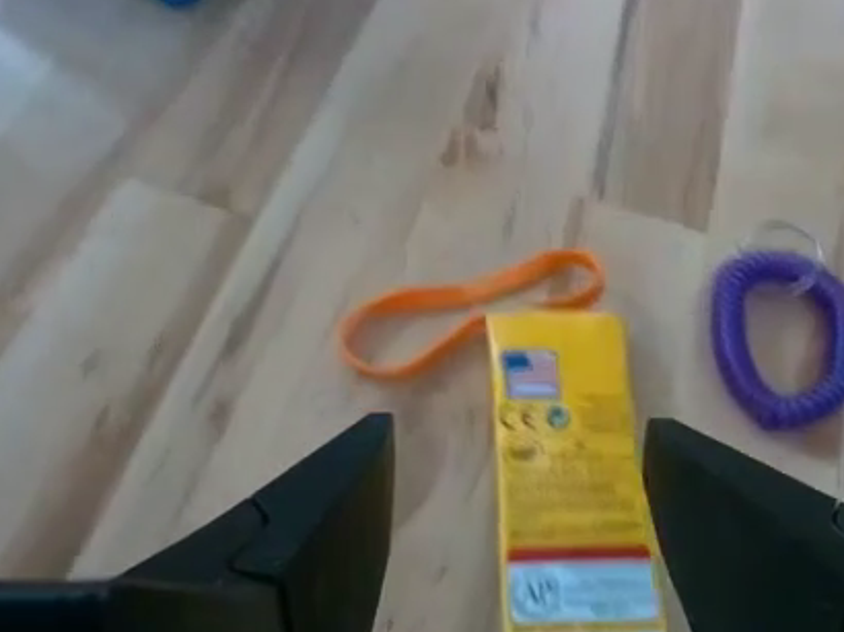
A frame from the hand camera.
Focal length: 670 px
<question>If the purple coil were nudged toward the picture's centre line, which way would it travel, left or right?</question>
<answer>left</answer>
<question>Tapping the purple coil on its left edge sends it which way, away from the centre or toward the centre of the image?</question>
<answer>away from the centre</answer>
